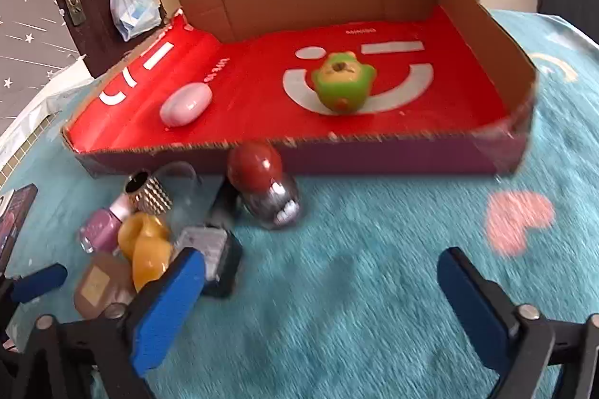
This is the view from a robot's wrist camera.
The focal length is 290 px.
(1) After spinning the image half a turn, is the red-lined box at [486, 39] on the right-hand side?
Solution: No
(2) If a robot cleared objects in order of distance from the camera, farthest first, would the green toy be cleared before the red-capped jar?
Solution: Yes
(3) If depth keying removed only the more distant of the green toy and the red-capped jar, would the red-capped jar disappear from the picture?
Solution: No
(4) In a top-to-bottom list of what's in the photo, would the red-capped jar be placed after the green toy?
Solution: Yes
(5) A scanner reads this picture one horizontal line at a time, beginning with the bottom line. Which of the red-capped jar or the green toy does it reach first?
Solution: The red-capped jar
